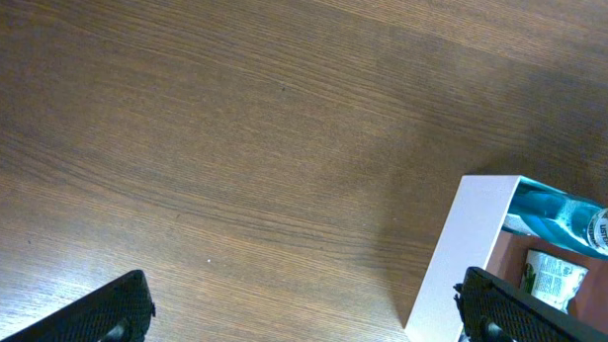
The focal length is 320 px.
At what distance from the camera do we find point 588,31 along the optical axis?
14.69 inches

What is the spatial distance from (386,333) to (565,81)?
36.1 centimetres

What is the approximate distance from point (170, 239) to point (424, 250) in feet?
0.93

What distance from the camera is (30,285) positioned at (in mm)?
348

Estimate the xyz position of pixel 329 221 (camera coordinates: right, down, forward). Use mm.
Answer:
(29, 57, 359)

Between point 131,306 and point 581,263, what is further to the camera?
point 581,263

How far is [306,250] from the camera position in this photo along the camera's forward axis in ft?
1.17

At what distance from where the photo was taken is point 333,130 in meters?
0.36

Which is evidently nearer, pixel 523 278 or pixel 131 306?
pixel 131 306

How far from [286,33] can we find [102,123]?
0.23m

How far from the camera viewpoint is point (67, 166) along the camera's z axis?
0.35 metres

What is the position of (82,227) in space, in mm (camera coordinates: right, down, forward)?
(-242, 62, 351)

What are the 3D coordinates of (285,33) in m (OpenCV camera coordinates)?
(-0.021, -0.156, 0.363)

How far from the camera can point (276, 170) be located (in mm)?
358

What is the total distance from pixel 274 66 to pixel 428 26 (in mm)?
185

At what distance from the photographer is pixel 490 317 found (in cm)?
8.0

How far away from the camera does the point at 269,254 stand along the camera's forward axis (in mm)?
356

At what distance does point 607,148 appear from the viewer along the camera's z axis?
37.0 cm

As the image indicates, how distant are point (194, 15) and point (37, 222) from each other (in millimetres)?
286

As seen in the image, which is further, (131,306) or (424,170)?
(424,170)

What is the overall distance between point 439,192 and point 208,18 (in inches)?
12.88
